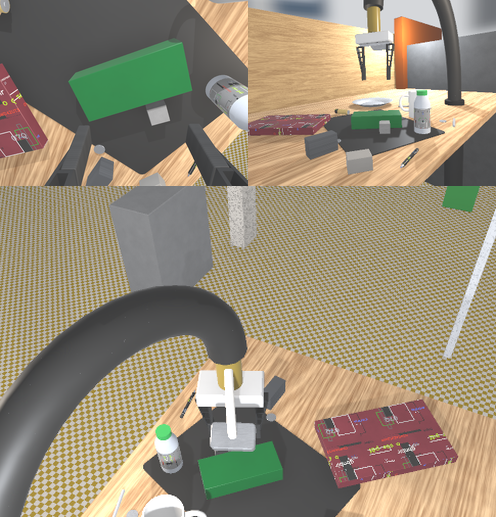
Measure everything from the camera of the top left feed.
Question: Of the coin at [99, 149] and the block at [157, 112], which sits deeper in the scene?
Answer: coin

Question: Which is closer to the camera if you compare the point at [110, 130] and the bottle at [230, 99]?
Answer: bottle at [230, 99]

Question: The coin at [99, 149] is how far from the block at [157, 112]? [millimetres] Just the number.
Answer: 147

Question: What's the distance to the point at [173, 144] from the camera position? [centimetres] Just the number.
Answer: 33.4

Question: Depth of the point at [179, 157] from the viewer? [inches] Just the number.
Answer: 13.8

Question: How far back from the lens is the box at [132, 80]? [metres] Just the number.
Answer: 0.234

